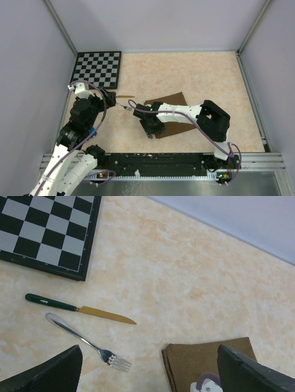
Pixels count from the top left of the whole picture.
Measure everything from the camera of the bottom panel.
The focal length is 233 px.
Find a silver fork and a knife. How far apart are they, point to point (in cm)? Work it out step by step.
Silver fork: at (85, 342), depth ≈ 40.0 cm
Knife: at (82, 310), depth ≈ 41.3 cm
Offset in the image plane ≈ 5.8 cm
Depth offset = 41.3 - 40.0 = 1.3 cm
Distance = √(offset in the image plane² + depth offset²) = √(5.8² + 1.3²) = 5.9 cm
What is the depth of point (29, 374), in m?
0.10
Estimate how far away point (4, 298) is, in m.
0.37
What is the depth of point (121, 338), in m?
0.43
